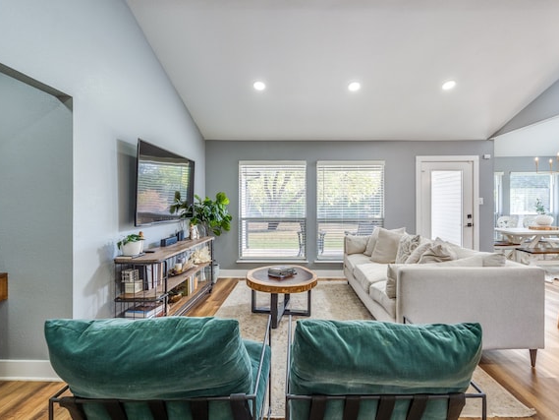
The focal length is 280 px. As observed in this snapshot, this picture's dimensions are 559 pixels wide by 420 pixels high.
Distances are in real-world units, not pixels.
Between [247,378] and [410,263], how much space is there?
2151 millimetres

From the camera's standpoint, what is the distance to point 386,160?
15.8 ft

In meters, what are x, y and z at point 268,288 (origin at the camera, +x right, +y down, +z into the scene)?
(-0.10, 0.77, 2.70)

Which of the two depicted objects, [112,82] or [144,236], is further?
[144,236]

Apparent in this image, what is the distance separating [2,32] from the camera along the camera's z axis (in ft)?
5.31

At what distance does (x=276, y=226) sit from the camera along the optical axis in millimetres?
4885

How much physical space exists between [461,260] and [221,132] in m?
3.87

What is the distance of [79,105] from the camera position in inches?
84.7

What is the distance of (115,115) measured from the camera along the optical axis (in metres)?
2.57

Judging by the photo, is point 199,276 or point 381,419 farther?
point 199,276

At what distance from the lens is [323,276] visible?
4.76 m

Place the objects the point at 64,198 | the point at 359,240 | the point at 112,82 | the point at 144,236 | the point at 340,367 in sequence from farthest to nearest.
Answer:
the point at 359,240 → the point at 144,236 → the point at 112,82 → the point at 64,198 → the point at 340,367

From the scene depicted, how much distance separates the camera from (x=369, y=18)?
2794 mm

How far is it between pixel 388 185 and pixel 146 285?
13.2 feet

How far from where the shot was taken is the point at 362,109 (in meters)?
4.09

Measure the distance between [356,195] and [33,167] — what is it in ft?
13.8

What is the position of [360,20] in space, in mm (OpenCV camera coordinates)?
(832, -1949, 2815)

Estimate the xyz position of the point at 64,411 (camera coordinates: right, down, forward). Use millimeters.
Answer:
(-1386, 1300, 1808)

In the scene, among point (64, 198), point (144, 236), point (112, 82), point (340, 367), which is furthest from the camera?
point (144, 236)

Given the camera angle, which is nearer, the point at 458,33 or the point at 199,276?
the point at 458,33

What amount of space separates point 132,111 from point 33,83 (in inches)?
38.8

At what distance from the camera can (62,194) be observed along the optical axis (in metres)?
2.09

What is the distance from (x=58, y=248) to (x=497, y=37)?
465 cm
